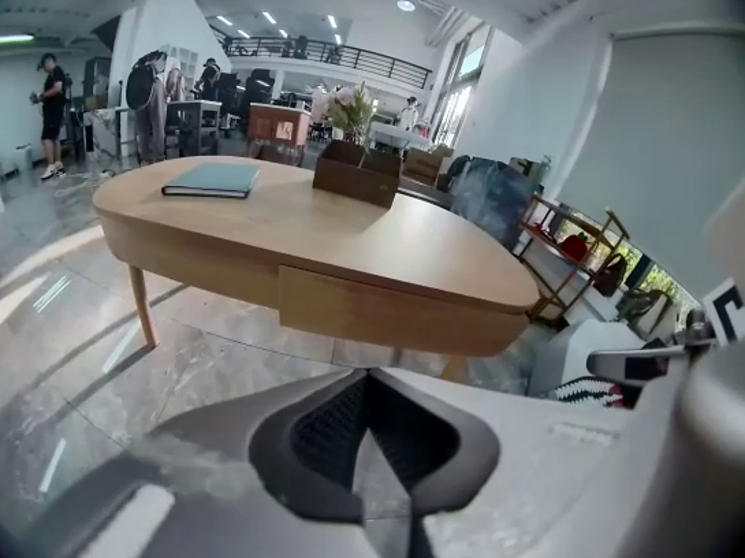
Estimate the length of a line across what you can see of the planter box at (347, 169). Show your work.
True size ≈ 18.4 cm
Opposite edges: (317, 161), (398, 183)
Apparent size = √((398 - 317)² + (183 - 161)²) = 84 px
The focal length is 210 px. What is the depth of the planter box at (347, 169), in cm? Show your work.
Depth = focal length · true size / apparent size = 210 · 18.4 / 84 = 46.0 cm
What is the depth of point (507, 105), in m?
1.761
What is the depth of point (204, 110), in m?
1.778
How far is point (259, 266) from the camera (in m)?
0.264
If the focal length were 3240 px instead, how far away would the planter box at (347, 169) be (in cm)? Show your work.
Depth = focal length · true size / apparent size = 3240 · 18.4 / 84 = 709.7 cm
